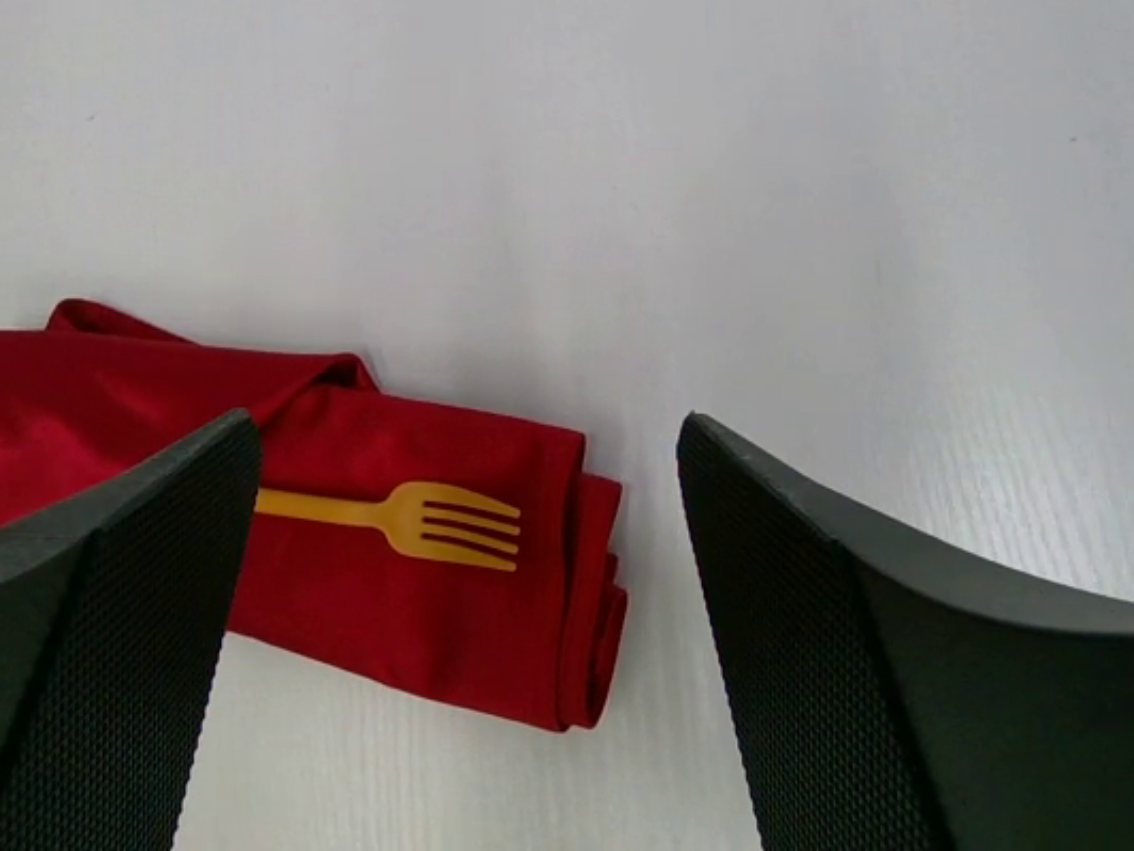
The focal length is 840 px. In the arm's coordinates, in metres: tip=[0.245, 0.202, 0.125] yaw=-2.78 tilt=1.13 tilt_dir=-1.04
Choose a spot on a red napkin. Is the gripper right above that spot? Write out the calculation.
Red napkin: at (116, 414)
Spot straight below the gripper: (574, 473)
Error right in the image ~ -0.149 m
Error up in the image ~ 0.019 m
Image right, in the arm's axes = (cos(yaw), sin(yaw)) = (cos(-2.78), sin(-2.78)) = (-0.935, -0.354)
Image up, in the arm's axes = (-sin(yaw), cos(yaw)) = (0.354, -0.935)
Move = error right * image right + error up * image up = -0.149 * (-0.935, -0.354) + 0.019 * (0.354, -0.935) = (0.146, 0.035) m
New position = tip + move = (0.245, 0.202) + (0.146, 0.035) = (0.391, 0.237) m
Length of the move = sqrt(0.146**2 + 0.035**2) = 0.150 m
Lined up (within 0.02 m)? 0.150 >= 0.02, so no
